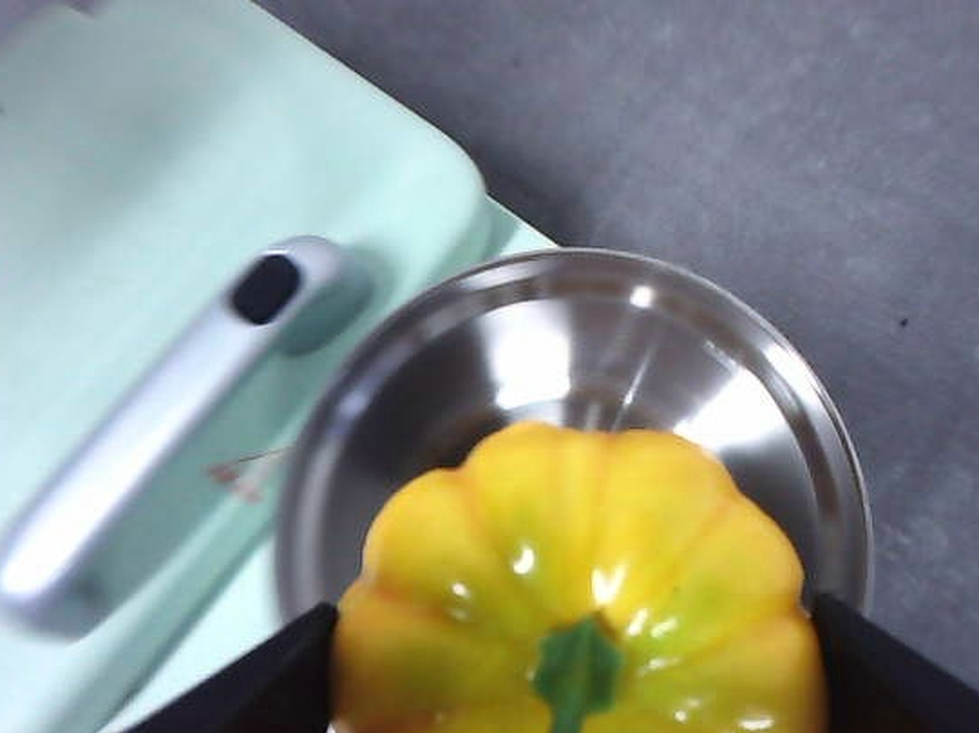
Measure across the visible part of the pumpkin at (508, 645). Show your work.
True size ≈ 6.6 cm
Opposite edges: (333, 645), (817, 645)
Size in the image = 817 - 333 = 484 px
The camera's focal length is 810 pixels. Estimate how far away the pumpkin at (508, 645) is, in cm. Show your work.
Depth = focal length × true size / size in the image = 810 × 6.6 / 484 = 11.0 cm
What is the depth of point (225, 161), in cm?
28.3
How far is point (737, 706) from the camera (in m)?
0.106
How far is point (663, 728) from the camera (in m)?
0.107
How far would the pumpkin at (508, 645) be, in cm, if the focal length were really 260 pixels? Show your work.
Depth = focal length × true size / size in the image = 260 × 6.6 / 484 = 3.5 cm
